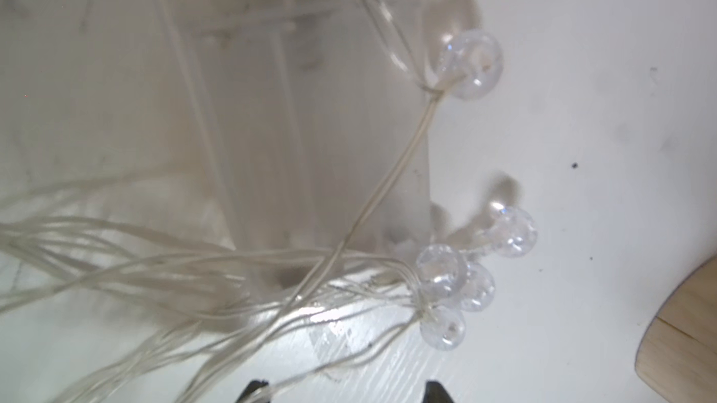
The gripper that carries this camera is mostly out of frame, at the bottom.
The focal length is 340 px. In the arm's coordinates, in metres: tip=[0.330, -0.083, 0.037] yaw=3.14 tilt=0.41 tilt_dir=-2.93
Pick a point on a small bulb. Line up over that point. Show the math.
Small bulb: at (444, 327)
Going straight down, the gripper lands at: (318, 336)
Offset right in the picture ≈ 0.052 m
Offset up in the picture ≈ -0.012 m (measured parallel to the ground, though from here the point appears above the landing spot)
Picture right, in the arm's axes = (cos(yaw), sin(yaw)) = (cos(3.14), sin(3.14)) = (-1.000, 0.002)
Picture up, in the arm's axes = (-sin(yaw), cos(yaw)) = (-0.002, -1.000)
Move = offset right * picture right + offset up * picture up = 0.052 * (-1.000, 0.002) + (-0.012) * (-0.002, -1.000) = (-0.052, 0.012) m
Goal = tip + move = (0.330, -0.083) + (-0.052, 0.012) = (0.278, -0.071) m
Length of the move = sqrt((-0.052)^2 + 0.012^2) = 0.053 m
Already lined up (within 0.02 m)? 0.053 >= 0.02, so no
